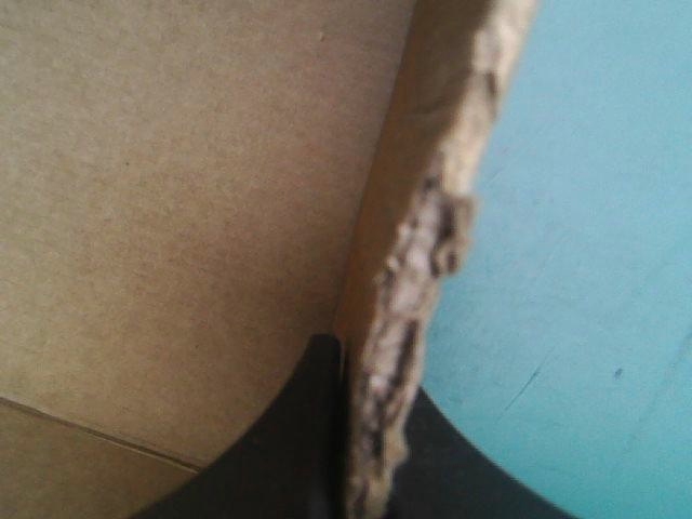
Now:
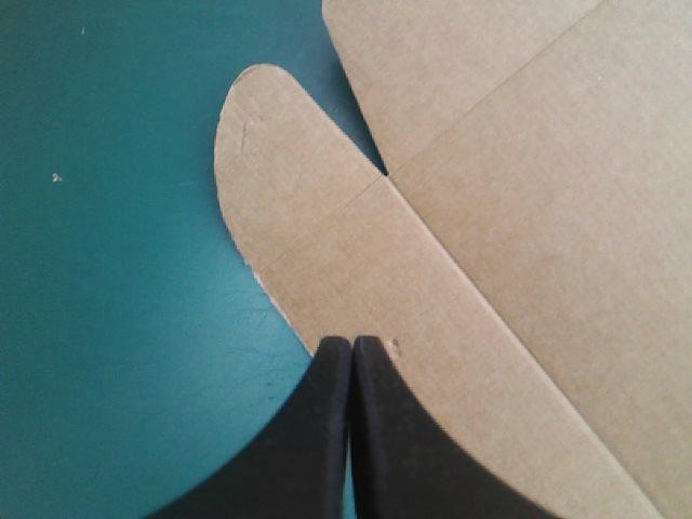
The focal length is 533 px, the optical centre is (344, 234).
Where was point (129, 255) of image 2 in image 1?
out of view
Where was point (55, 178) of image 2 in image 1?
out of view
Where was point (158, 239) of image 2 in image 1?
out of view
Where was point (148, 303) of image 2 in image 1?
out of view
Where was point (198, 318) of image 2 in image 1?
out of view
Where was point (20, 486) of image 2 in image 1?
out of view
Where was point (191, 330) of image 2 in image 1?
out of view
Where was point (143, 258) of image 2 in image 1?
out of view
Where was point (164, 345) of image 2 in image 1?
out of view
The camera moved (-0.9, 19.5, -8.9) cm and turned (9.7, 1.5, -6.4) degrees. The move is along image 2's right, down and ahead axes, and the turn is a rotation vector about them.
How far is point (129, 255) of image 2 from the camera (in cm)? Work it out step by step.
Match in image 1: out of view, so can't triangulate
Depth by eye ≈ 31.0 cm
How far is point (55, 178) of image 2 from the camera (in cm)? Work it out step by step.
Match in image 1: out of view, so can't triangulate
Depth by eye ≈ 31.3 cm
